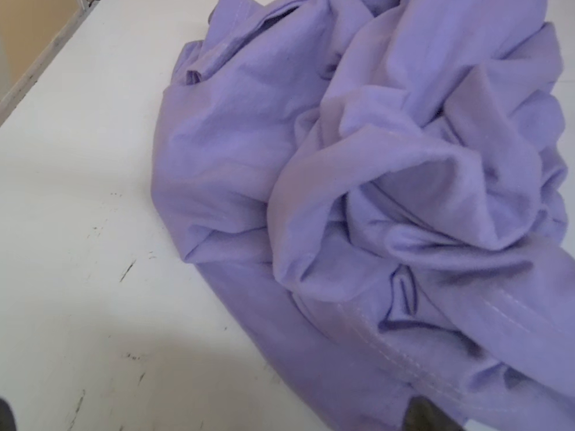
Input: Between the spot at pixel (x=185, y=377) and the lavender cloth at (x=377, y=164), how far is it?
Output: 12.2 centimetres
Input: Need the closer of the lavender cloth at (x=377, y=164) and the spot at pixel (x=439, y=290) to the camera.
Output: the lavender cloth at (x=377, y=164)
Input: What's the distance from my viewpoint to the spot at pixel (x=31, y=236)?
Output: 21.2 centimetres
